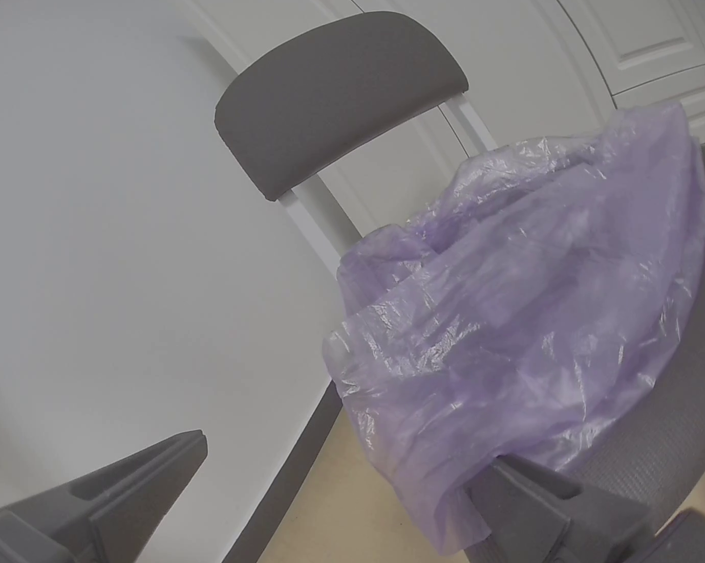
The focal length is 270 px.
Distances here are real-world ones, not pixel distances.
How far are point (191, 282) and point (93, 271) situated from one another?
23.2cm

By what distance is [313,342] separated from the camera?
0.825m

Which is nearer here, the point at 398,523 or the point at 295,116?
the point at 295,116

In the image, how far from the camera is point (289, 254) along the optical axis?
88.0 cm

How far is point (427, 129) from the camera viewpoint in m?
0.621

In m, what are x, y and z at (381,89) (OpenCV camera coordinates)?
(0.048, -0.280, 0.344)

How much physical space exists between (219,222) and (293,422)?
2.040 ft

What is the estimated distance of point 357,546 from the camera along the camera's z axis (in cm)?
39.2

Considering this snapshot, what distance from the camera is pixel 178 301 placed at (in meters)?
0.545

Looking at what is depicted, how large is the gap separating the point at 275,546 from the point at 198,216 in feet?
3.006

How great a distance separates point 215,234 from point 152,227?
17.7 cm

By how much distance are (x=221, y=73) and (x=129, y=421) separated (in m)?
1.170

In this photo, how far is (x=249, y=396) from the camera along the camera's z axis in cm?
60.8

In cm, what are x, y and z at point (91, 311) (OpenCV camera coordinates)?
(-52.1, 4.9, 38.0)

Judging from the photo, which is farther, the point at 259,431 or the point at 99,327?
the point at 259,431

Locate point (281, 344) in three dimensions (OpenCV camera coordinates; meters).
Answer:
(-0.205, 0.183, 0.739)

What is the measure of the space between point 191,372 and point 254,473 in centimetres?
30.8

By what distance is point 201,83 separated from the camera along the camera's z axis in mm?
714

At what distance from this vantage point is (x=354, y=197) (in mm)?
801

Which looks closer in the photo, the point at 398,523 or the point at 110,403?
the point at 110,403

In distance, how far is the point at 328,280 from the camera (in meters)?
0.975

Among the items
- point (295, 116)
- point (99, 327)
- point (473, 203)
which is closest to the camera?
point (473, 203)

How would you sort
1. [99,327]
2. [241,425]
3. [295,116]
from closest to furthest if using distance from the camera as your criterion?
[295,116] → [99,327] → [241,425]
